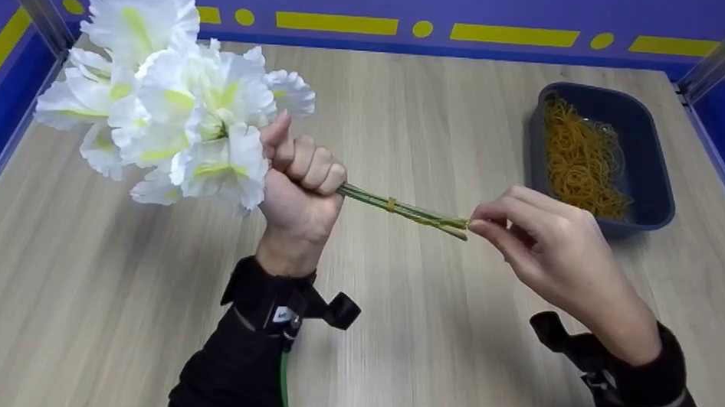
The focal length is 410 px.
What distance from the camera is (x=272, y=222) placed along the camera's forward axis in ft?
1.13

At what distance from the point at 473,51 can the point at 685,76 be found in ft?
1.30

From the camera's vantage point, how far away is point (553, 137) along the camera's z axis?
670 mm

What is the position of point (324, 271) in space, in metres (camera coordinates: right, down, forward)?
(-0.053, 0.091, 0.552)

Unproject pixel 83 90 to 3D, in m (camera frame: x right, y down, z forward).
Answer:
(-0.234, -0.094, 0.312)

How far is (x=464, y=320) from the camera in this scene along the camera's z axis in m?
0.54

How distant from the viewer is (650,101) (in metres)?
0.76

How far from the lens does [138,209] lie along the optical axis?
55.8cm

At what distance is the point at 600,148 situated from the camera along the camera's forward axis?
2.241 feet

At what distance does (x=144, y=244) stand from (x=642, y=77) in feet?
2.92

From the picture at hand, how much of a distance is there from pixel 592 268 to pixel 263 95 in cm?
29.2

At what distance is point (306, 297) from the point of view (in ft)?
1.20

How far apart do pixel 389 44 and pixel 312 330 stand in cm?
51.9

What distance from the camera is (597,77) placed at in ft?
2.56

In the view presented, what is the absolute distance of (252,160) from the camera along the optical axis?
302 millimetres

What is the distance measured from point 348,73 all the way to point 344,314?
485mm

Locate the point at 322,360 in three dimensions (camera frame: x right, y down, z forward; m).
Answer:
(-0.051, 0.189, 0.501)
